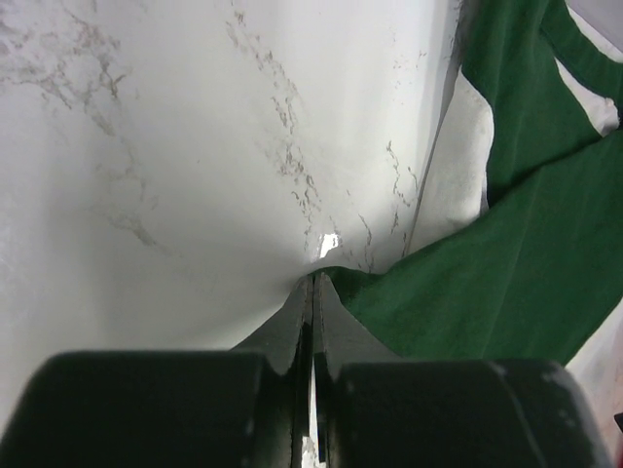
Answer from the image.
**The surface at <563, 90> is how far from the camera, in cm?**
~21.2 cm.

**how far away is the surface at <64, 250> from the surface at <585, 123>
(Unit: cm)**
~27.8 cm.

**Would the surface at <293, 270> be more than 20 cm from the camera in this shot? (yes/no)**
No.

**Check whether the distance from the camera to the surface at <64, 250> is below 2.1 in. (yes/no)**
No.

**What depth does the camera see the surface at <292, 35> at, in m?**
~0.129 m.

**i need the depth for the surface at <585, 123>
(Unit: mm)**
~232 mm.

